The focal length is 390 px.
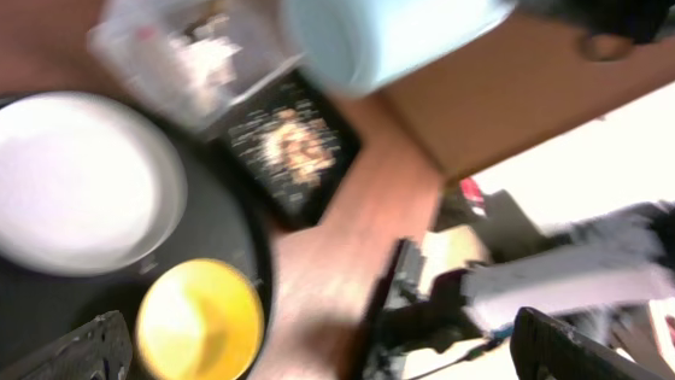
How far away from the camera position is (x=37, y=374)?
0.064 m

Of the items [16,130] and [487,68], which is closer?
[16,130]

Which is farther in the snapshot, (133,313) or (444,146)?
(444,146)

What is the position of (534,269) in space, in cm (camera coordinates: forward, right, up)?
(44.6, 22.1, -8.9)

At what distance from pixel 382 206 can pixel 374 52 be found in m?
0.613

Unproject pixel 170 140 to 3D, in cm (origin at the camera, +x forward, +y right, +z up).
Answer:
(47.8, -20.7, 6.1)

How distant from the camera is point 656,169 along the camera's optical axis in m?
2.439

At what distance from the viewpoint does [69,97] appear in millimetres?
390

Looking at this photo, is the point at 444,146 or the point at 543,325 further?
the point at 444,146

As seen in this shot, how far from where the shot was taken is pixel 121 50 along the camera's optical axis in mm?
458

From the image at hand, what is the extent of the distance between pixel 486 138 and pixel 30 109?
2.886 feet

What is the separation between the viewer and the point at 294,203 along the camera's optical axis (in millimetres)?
586

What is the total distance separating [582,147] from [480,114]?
2.019 m

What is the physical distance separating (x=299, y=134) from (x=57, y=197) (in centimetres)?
37.6

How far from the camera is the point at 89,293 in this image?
13.74 inches

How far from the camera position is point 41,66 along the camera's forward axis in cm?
40.6

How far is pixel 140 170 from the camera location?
43.2cm

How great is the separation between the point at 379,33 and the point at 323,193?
50.6cm

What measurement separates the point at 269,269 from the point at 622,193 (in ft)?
9.335

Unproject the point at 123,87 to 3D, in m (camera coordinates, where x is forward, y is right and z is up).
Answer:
(0.465, -0.261, 0.125)

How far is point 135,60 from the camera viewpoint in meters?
0.455

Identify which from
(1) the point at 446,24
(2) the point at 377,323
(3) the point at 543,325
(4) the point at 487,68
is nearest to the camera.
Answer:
(3) the point at 543,325

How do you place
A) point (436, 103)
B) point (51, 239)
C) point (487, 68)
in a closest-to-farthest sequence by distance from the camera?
point (51, 239), point (487, 68), point (436, 103)
